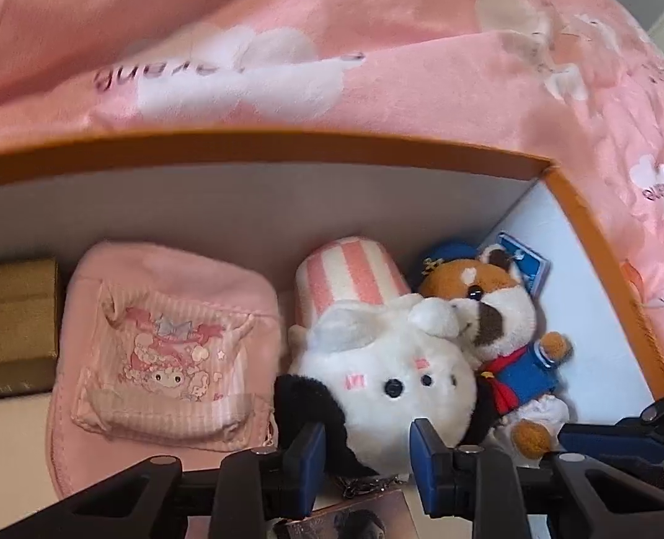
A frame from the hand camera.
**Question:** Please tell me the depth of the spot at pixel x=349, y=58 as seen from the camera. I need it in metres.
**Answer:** Approximately 0.269 metres.

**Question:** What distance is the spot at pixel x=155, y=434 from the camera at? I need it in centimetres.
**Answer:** Approximately 14.1 centimetres.

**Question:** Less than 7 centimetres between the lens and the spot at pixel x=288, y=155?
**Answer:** Nope.

